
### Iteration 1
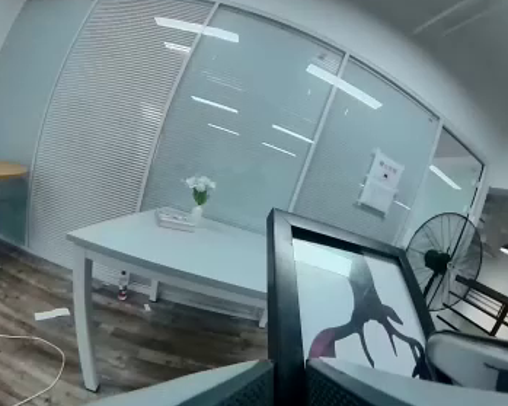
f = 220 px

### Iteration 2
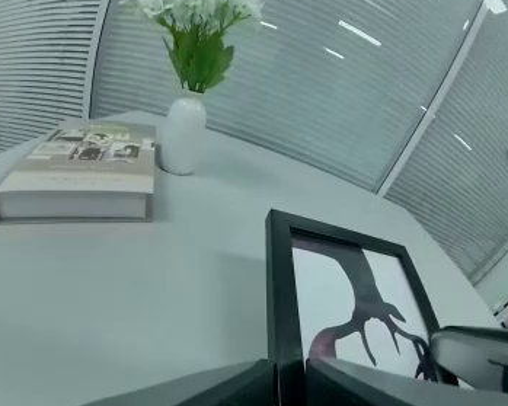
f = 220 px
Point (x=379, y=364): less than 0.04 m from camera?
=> No.
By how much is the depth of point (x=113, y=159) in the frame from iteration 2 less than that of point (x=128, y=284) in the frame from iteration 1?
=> 1.33 m.
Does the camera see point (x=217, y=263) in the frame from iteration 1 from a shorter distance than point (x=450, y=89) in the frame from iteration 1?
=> Yes.
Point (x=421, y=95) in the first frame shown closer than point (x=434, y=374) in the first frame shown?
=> No.
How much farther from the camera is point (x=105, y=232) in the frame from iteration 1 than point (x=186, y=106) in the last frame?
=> 0.44 m.
